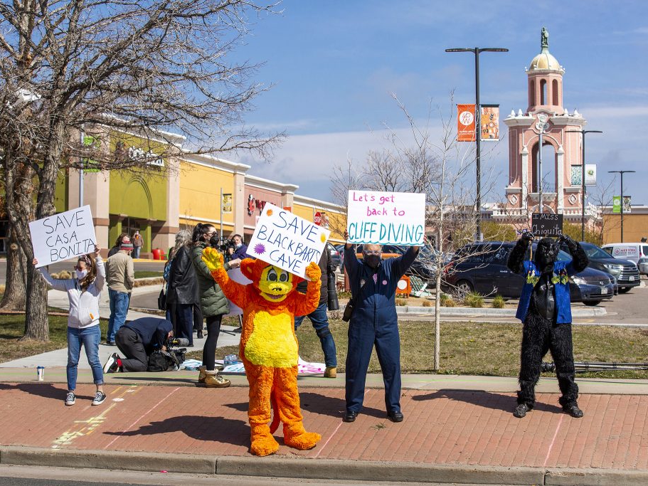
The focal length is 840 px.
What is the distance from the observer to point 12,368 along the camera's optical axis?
11.9m

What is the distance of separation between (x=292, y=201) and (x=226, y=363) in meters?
60.6

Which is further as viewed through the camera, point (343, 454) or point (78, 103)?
point (78, 103)

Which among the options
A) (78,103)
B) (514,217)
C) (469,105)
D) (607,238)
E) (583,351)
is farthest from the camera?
(607,238)

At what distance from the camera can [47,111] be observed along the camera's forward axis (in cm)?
1356

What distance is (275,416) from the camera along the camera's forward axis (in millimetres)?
7702

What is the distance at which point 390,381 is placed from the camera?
320 inches

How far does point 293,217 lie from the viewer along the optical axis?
7.40 m

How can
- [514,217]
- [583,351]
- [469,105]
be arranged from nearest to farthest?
[583,351] < [469,105] < [514,217]

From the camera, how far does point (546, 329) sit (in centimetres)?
808

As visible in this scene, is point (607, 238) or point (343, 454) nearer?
point (343, 454)

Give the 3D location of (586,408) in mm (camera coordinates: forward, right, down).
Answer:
(8251, 2593, 1637)

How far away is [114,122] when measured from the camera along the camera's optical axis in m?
14.8

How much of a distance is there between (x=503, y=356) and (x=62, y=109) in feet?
26.2

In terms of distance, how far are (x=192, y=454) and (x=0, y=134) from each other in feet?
25.5

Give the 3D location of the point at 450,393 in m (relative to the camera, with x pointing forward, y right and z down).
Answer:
(8.93, 1.35, 1.60)

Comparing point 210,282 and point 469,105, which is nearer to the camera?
point 210,282

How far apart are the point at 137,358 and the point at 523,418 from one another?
5229mm

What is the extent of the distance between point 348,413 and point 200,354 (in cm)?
492

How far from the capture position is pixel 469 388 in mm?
9218

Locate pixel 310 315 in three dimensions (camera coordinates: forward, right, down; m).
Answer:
(9.63, -0.16, 0.83)

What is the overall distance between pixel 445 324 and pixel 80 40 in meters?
7.92

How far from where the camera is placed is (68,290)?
29.8 feet
